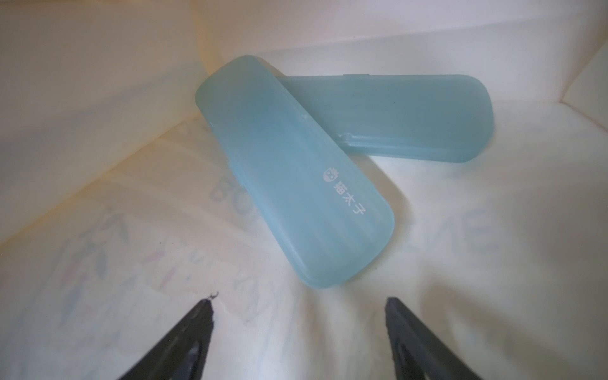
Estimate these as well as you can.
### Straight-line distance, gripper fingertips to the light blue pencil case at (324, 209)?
2.6 in

